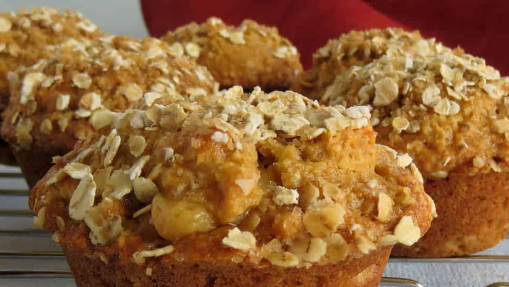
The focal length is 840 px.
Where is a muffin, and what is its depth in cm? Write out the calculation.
Position in the image: (230, 233)
Endpoints: (64, 250), (431, 212)
Apparent size = √((431 − 64)² + (250 − 212)²) = 369 px
Real size ≈ 7.4 cm
Distance = focal length × real size ÷ apparent size = 840 × 7.4 ÷ 369 = 16.8 cm
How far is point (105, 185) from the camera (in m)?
0.166
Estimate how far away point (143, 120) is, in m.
0.174
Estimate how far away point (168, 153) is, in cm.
16.1
